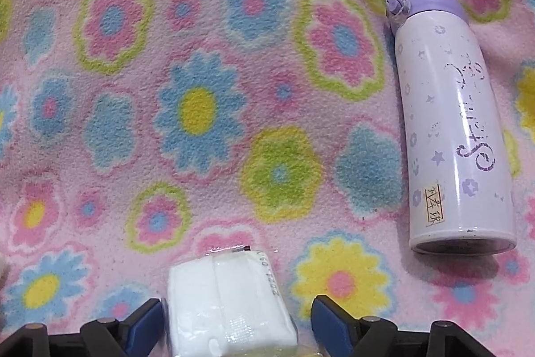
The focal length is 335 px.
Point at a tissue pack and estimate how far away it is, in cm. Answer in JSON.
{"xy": [230, 318], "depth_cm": 11.8}
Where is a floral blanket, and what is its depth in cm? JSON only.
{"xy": [187, 107], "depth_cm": 20.6}
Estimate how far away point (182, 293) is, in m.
0.132
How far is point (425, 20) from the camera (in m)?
0.162
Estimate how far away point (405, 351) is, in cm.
8.4
